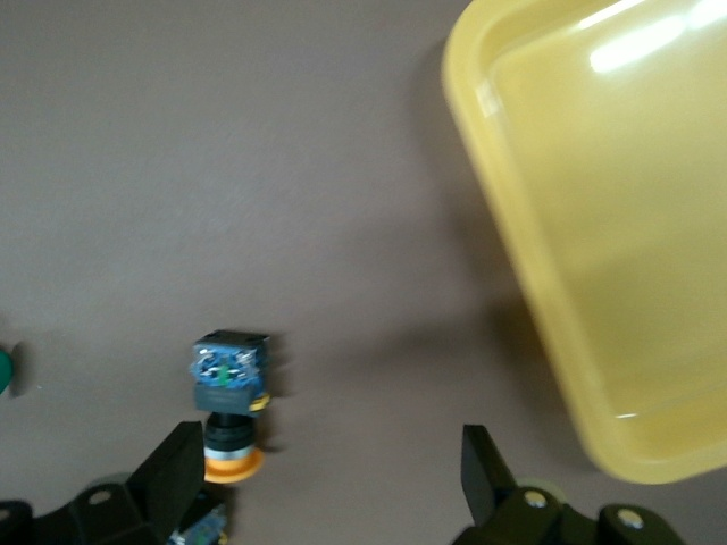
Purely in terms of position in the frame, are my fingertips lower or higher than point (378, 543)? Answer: higher
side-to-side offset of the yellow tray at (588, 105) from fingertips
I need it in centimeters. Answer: right: 12.9 cm
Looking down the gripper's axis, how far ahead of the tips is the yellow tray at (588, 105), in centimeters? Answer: 8.2 cm
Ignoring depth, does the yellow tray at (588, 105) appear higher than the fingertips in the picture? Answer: yes
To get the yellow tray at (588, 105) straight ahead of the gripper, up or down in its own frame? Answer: up
